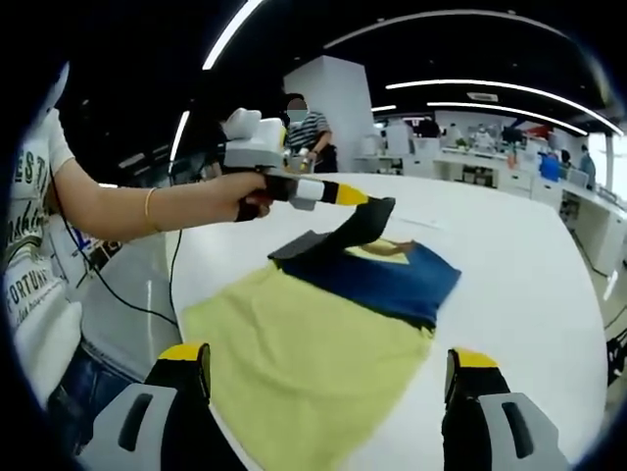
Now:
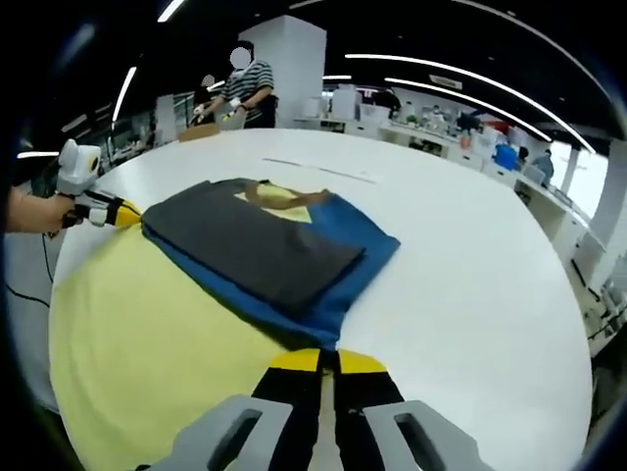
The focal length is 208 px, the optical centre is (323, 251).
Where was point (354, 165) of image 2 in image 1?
[425, 213]
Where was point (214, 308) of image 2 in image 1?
[368, 314]
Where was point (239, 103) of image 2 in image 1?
[307, 151]
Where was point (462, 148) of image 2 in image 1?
[510, 168]
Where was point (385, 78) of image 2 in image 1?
[427, 103]
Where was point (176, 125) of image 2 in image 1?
hidden
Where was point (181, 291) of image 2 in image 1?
[342, 308]
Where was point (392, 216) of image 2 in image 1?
[456, 255]
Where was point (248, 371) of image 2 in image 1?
[395, 340]
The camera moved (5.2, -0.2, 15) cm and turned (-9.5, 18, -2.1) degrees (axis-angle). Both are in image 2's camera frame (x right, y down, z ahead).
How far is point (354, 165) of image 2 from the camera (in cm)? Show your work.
In image 1: (425, 213)
Lens distortion: too large to triangulate
Depth by eye ≈ 44.9 cm
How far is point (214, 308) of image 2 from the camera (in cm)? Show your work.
In image 1: (368, 314)
Lens distortion: too large to triangulate
Depth by eye ≈ 13.6 cm
